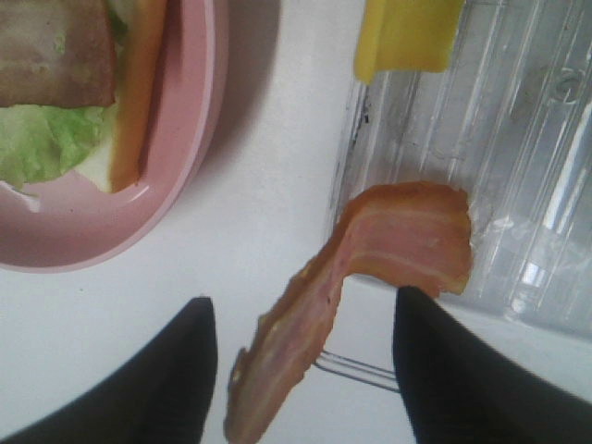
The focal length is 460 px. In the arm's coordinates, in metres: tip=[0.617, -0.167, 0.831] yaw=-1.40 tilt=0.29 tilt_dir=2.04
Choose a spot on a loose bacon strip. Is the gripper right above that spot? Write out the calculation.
Loose bacon strip: pixel (393, 244)
Spot straight below the gripper: (296, 325)
Error right in the image ≈ 0.021 m
Error up in the image ≈ -0.010 m, ignoring height (the point only appears above the landing spot because of the viewpoint)
Image right, in the arm's axes = (cos(yaw), sin(yaw)) = (cos(-1.40), sin(-1.40)) = (0.170, -0.985)
Image up, in the arm's axes = (-sin(yaw), cos(yaw)) = (0.985, 0.170)
Move = error right × image right + error up × image up = 0.021 × (0.170, -0.985) + (-0.010) × (0.985, 0.170) = (-0.006, -0.022) m
New position = tip + move = (0.617, -0.167) + (-0.006, -0.022) = (0.611, -0.189) m
Length of the move = √((-0.006)² + (-0.022)²) = 0.023 m
Lined up (within 0.02 m)? 0.023 ≥ 0.02, so no
